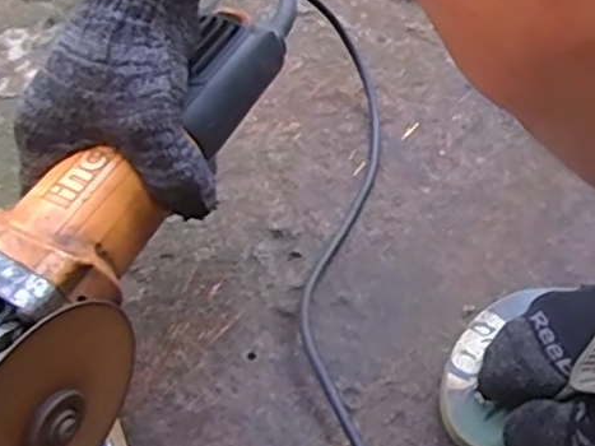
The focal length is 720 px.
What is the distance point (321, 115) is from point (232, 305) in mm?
177

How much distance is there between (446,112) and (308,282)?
0.621 feet

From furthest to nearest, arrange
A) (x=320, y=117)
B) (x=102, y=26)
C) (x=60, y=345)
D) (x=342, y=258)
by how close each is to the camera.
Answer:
(x=320, y=117) → (x=342, y=258) → (x=102, y=26) → (x=60, y=345)

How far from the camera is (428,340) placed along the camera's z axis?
0.430m

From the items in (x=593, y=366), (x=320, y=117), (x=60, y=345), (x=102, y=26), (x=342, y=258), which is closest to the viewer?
(x=60, y=345)

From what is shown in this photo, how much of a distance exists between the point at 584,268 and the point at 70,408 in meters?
0.326

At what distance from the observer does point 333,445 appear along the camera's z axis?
38.9 cm

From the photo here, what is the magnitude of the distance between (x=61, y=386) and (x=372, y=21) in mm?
428

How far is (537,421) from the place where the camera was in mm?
361

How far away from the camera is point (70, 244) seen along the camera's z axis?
0.327 metres

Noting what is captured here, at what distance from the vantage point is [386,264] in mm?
462

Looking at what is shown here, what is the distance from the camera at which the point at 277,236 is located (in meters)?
0.476

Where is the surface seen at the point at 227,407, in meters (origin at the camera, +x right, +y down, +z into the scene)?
(-0.038, 0.102, 0.402)

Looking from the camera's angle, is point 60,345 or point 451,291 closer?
point 60,345

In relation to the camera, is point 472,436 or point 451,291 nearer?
point 472,436

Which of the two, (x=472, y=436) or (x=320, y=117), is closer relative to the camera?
(x=472, y=436)

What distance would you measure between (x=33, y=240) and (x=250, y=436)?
0.520 ft

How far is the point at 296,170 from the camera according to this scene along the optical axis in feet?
1.674

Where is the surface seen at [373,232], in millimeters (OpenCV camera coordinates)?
(51, 6, 478)

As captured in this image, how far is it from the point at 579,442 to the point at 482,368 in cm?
6.3

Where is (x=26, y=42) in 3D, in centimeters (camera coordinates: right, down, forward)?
(-21.4, -14.3, 59.1)

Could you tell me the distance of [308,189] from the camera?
1.639 feet

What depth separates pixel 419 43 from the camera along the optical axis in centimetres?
59.7
